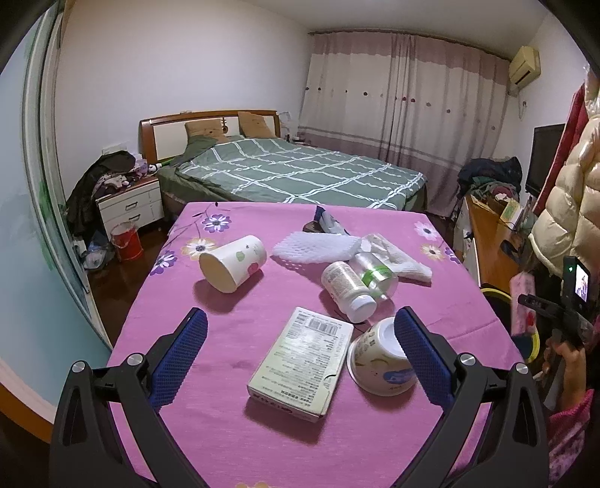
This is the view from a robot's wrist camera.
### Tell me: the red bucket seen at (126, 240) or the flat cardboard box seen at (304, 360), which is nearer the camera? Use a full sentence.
Out of the red bucket seen at (126, 240) and the flat cardboard box seen at (304, 360), closest to the camera is the flat cardboard box.

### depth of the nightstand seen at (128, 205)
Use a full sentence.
The nightstand seen at (128, 205) is at a depth of 59.5 inches.

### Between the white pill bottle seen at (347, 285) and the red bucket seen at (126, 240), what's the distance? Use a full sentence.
The 3D distance between the white pill bottle seen at (347, 285) and the red bucket seen at (126, 240) comes to 70.4 inches.

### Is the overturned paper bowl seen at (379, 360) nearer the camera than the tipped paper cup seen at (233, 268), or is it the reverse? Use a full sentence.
Between the tipped paper cup seen at (233, 268) and the overturned paper bowl seen at (379, 360), the nearer to the camera turns out to be the overturned paper bowl.

